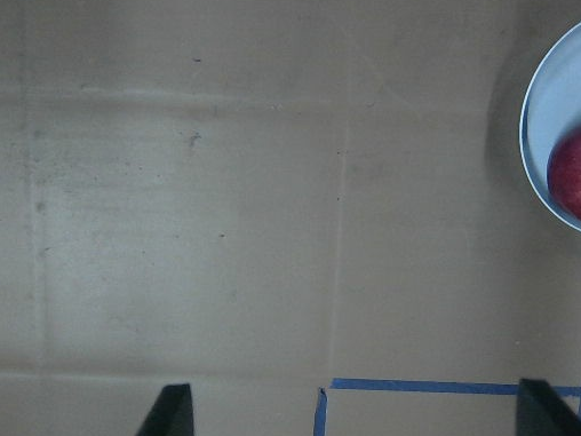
What's the distance to the surface at 175,140 from the camera position? No need to be exact.
43 cm
Along the viewing direction, how far away is the surface at 526,299? No need to be exact.
45 cm
Looking at this photo, what's the depth of the surface at 196,283? No need to be exact.
45 cm
Say the depth of the surface at 414,100. No need to be exact.
41 cm
Range to the surface at 120,189? No need to be exact.
44 cm
camera to the surface at 53,183 distance pls
No need to be exact.
44 cm
